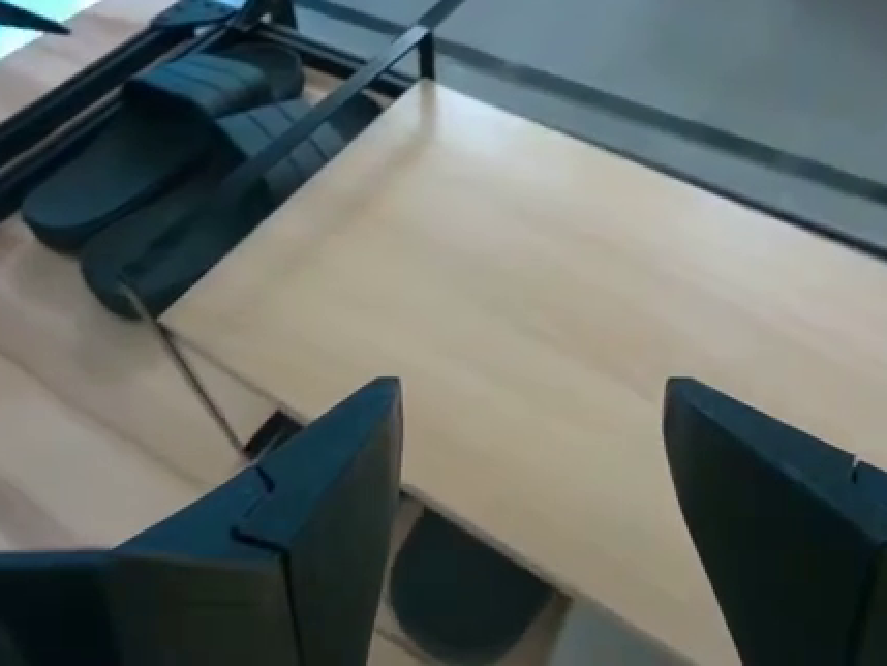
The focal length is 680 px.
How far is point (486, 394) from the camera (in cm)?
26.2
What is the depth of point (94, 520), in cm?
38.0
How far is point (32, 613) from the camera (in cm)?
3.4
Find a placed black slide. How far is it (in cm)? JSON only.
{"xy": [143, 152], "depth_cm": 53.5}
